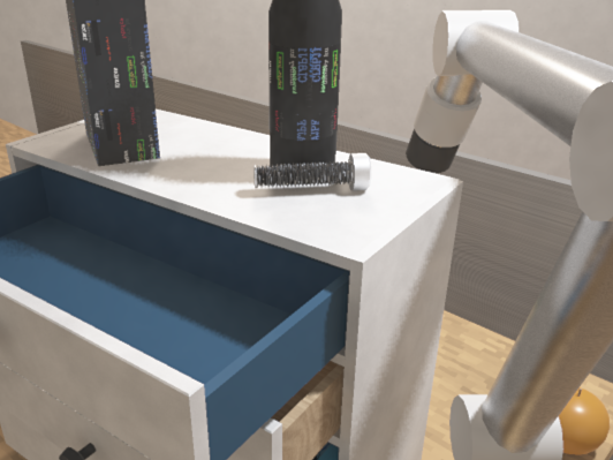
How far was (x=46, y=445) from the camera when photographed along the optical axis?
2.146 feet

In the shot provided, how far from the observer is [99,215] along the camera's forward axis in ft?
2.071

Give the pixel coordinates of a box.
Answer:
(112, 53)

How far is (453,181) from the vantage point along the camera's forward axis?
571 mm

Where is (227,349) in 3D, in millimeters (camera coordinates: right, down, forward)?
(-60, 92, 483)

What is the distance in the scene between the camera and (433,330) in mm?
624

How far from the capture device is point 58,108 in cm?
195.0

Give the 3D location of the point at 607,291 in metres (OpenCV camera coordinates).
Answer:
(0.186, 0.038, 0.406)

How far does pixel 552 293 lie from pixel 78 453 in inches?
16.20

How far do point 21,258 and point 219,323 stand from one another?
228mm

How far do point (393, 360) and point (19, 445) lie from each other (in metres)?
0.452

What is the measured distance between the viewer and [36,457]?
0.684 m

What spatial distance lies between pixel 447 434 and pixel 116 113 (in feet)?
1.749

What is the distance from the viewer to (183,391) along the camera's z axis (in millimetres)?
336

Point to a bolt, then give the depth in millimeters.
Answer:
(318,173), 536 millimeters

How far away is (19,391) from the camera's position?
61.6 cm
